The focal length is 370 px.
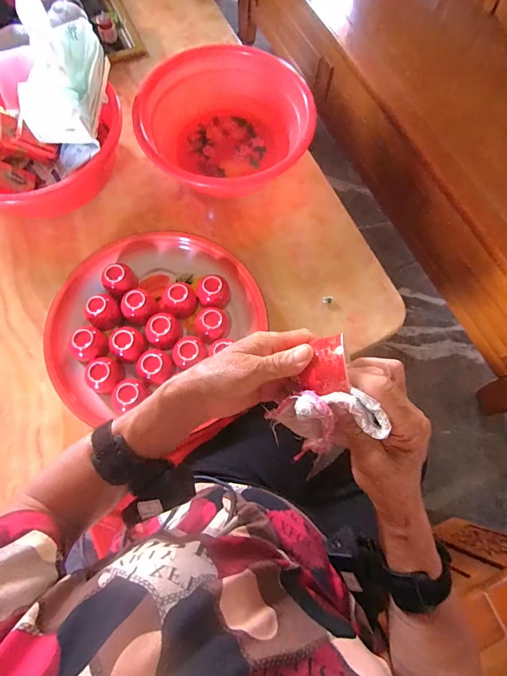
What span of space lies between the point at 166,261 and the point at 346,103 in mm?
983

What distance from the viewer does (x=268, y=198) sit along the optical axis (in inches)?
28.10

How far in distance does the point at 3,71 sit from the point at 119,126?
0.221 meters

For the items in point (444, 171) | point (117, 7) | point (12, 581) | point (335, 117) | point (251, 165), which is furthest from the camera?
point (335, 117)

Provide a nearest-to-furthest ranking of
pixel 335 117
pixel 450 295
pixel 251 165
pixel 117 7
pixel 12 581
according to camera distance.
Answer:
pixel 12 581 → pixel 251 165 → pixel 117 7 → pixel 450 295 → pixel 335 117

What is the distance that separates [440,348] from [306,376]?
110.9cm

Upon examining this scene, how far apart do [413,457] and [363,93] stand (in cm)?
124.8

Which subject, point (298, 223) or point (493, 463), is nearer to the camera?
point (298, 223)

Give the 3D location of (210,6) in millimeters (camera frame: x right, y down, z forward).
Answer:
(-98, -756, 852)

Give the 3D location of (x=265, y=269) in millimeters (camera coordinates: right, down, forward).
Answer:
(22, -123, 672)

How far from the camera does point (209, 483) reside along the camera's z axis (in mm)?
487

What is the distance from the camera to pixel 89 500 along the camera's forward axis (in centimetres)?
32.3

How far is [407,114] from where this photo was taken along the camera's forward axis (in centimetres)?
107.0

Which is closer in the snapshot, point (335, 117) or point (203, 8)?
point (203, 8)

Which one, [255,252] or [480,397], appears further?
[480,397]

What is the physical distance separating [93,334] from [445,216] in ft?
3.094

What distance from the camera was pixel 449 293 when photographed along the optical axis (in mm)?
1108

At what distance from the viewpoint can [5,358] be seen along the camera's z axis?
58.8 cm

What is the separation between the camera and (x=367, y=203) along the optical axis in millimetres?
1329

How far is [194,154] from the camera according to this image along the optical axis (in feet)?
2.327

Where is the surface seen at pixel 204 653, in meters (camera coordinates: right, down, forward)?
(-0.027, 0.176, 0.208)

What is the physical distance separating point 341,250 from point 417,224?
602 millimetres

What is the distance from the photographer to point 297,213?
2.311ft
